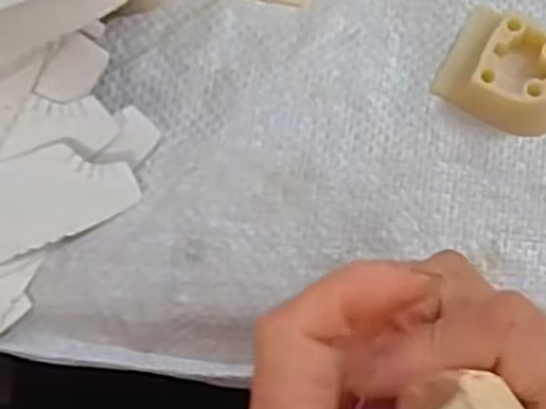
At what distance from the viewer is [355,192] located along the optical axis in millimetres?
265

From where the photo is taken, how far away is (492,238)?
25.8cm

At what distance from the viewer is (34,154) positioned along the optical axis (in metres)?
0.268

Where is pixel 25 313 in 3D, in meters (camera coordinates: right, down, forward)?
(-0.073, 0.034, 0.273)

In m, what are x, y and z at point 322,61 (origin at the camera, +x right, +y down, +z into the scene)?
(0.019, -0.050, 0.275)

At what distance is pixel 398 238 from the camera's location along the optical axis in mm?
261

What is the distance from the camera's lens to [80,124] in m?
0.267

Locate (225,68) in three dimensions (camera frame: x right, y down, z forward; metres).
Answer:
(-0.013, -0.047, 0.279)

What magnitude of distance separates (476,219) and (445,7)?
79 millimetres

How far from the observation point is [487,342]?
16.9cm

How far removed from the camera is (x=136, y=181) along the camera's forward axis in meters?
0.272

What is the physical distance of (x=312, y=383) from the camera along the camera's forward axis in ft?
0.575

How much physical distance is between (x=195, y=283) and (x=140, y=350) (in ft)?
0.097

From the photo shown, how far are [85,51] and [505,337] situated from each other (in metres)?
0.157

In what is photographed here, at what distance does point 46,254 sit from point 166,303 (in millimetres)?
39

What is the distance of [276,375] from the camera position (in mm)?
176
